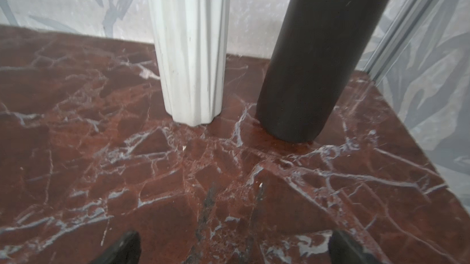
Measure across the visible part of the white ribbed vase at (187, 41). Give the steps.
True span ≈ 7.2 cm
Endpoints: (155, 41), (226, 41)
Apparent span = 226 - 155 = 71 px
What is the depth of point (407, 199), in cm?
22.9
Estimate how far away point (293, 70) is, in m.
0.205
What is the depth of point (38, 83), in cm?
28.9
